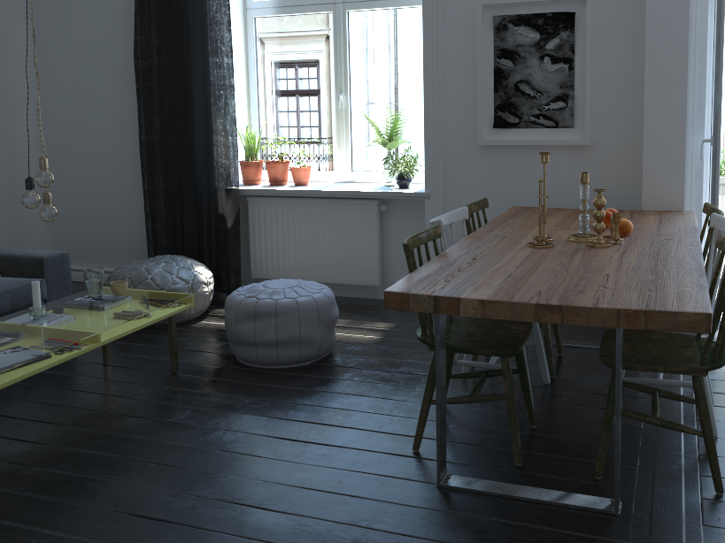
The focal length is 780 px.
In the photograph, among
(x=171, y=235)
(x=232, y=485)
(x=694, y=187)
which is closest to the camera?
(x=232, y=485)

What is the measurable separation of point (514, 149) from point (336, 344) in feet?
5.31

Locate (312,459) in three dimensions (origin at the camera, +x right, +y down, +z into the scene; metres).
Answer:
(-0.19, 0.71, 3.06)

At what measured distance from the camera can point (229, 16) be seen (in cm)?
518

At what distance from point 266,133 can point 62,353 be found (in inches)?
120

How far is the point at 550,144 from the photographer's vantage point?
15.2 feet

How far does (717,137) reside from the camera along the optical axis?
4219 mm

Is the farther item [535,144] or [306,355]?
[535,144]

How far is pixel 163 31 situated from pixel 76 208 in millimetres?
1636

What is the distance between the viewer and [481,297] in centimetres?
252

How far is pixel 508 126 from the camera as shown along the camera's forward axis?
15.5ft

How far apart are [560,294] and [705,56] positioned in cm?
246

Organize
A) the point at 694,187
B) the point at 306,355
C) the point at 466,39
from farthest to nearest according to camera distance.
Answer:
1. the point at 466,39
2. the point at 694,187
3. the point at 306,355

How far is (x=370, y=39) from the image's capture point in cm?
545

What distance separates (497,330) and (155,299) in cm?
878

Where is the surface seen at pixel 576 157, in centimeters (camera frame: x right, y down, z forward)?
(129, -68, 462)

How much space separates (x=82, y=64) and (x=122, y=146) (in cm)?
70

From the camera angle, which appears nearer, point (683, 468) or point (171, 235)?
point (683, 468)

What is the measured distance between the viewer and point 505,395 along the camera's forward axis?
2.94 metres

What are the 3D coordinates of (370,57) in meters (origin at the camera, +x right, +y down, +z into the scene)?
(0.06, -1.54, 5.48)

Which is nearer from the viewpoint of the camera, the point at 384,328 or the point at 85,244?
the point at 384,328

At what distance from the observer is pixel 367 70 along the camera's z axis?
551 cm

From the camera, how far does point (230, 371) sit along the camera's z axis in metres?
4.06
